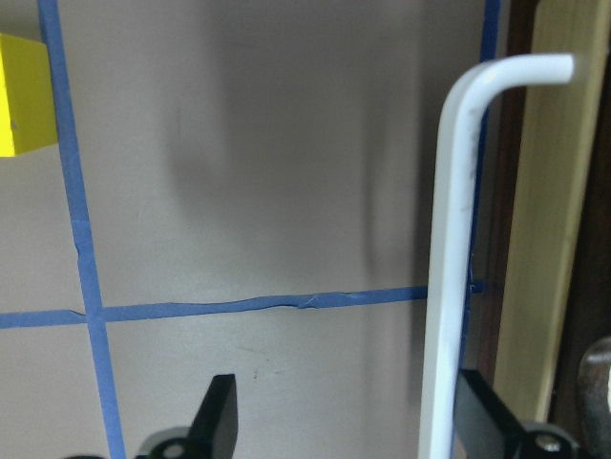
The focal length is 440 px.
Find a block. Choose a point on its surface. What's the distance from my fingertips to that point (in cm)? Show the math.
Where the fingertips would meet: pixel (342, 390), depth ≈ 16.0 cm
Block: pixel (29, 129), depth ≈ 20.8 cm
Ahead = object depth - fingertip depth = 20.8 - 16.0 = 4.8 cm
Right of the fingertips ≈ -14.4 cm
Down from the fingertips ≈ -10.5 cm
Total distance = √(ahead² + right² + down²) = √(4.8² + (-14.4)² + (-10.5)²) = 18.5 cm
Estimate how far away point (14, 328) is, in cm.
26.6
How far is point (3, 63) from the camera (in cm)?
18.5
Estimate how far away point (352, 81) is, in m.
0.256
